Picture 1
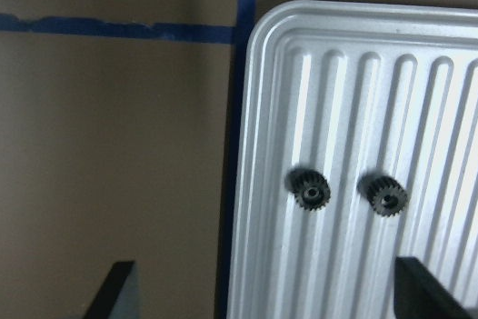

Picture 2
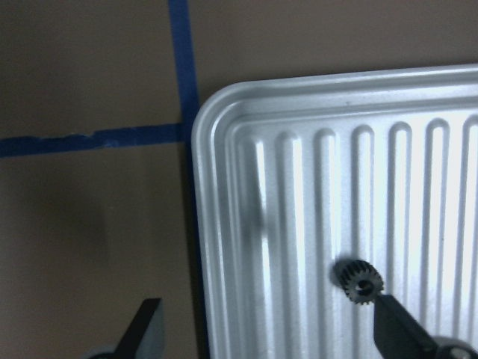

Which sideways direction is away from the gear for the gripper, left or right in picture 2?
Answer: Left
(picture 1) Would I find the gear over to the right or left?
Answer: Right
